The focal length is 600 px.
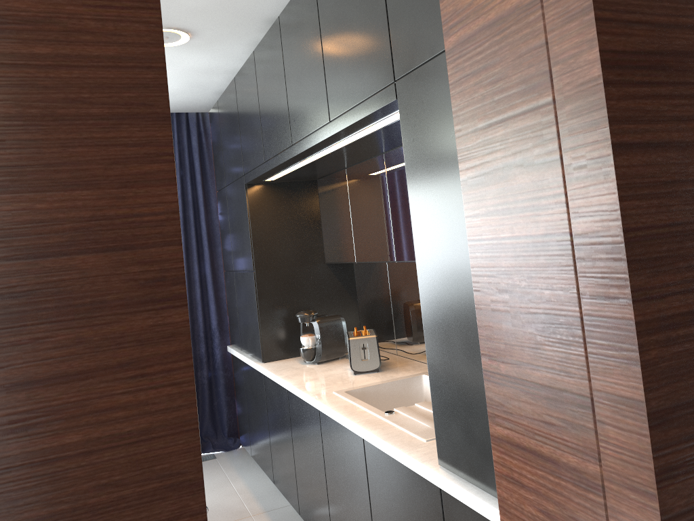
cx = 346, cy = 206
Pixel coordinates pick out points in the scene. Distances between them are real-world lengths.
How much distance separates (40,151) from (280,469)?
325cm

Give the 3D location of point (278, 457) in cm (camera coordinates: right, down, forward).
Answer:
(-39, 145, 347)

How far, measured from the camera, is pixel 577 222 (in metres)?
1.00

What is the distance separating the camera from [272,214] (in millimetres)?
3774

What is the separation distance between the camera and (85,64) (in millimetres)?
643

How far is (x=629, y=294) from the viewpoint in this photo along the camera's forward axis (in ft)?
3.01

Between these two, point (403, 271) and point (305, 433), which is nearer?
point (305, 433)

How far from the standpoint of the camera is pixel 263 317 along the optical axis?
12.1 ft

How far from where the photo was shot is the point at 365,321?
3.85 meters

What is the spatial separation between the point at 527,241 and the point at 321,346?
2467 mm

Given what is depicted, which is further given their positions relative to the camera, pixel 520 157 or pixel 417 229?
pixel 417 229

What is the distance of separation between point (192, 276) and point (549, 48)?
12.8 ft

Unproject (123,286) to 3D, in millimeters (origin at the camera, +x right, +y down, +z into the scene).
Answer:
(-239, 85, 638)

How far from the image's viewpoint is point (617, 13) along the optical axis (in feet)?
3.14

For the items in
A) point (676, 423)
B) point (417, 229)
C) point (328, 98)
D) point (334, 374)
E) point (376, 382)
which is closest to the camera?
point (676, 423)

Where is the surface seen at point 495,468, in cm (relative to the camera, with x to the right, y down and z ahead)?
(32, 55, 127)

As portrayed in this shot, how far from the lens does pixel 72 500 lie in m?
0.60

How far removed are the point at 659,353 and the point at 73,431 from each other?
2.70 ft

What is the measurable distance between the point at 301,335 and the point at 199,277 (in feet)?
4.20

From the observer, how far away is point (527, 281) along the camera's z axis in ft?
3.71

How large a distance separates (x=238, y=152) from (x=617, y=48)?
3.09 meters

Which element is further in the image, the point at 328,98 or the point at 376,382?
the point at 376,382

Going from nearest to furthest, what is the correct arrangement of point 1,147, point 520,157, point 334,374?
point 1,147 < point 520,157 < point 334,374
